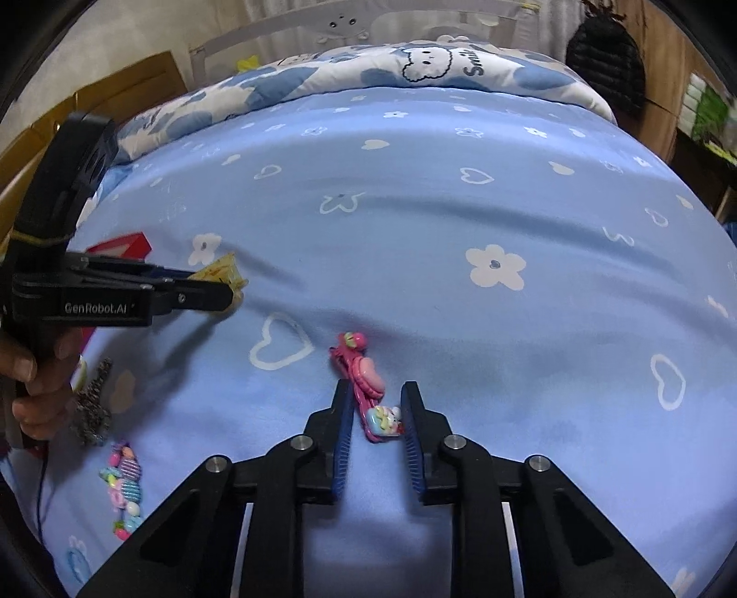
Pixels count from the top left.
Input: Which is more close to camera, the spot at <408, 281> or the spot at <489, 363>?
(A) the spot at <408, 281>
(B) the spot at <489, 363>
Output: B
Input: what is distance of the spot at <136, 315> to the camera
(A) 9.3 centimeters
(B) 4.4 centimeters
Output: A
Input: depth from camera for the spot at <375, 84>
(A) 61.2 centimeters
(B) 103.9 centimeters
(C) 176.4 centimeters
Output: A
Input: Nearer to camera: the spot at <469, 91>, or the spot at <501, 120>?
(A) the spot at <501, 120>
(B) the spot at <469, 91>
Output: A
